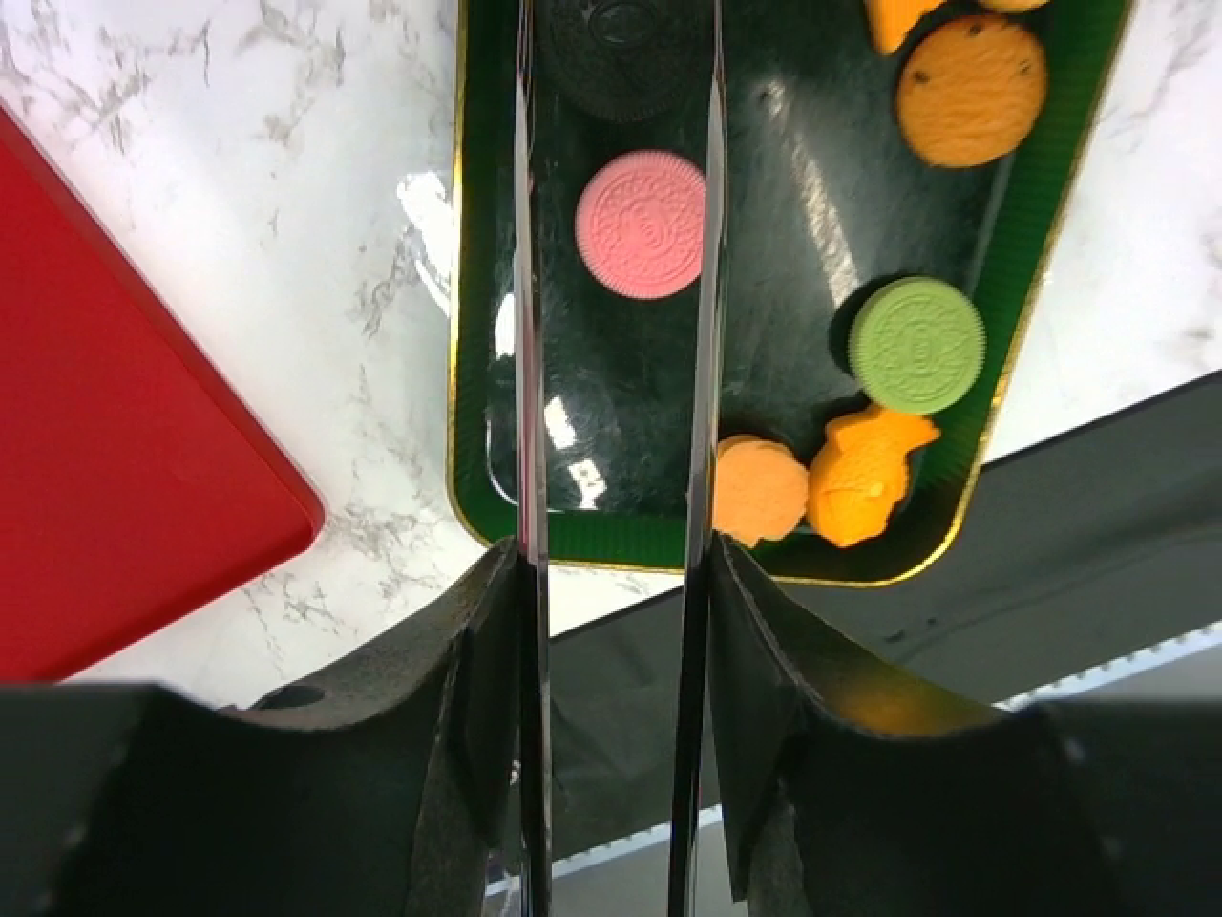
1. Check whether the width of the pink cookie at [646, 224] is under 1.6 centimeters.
No
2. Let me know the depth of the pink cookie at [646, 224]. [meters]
0.232 meters
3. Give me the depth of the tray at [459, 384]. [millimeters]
240 millimeters
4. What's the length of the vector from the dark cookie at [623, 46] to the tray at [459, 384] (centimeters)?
11.3 centimeters
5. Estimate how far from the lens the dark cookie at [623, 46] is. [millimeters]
218 millimeters
